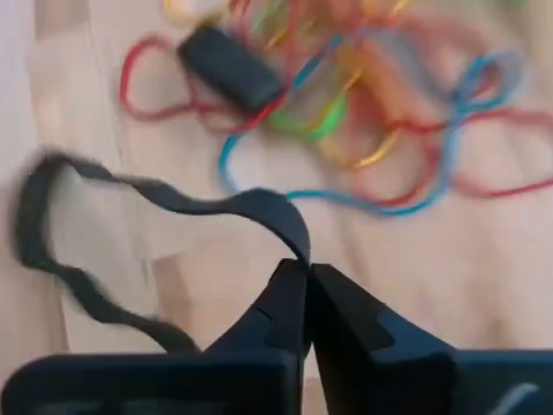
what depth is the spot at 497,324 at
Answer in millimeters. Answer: About 140 mm
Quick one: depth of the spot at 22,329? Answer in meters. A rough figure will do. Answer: About 0.16 m
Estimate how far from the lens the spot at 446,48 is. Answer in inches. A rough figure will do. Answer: About 6 in
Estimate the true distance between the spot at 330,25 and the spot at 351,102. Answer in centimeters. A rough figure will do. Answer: About 4 cm
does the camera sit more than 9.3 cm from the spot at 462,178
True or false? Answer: True
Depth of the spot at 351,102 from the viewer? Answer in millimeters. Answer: About 163 mm
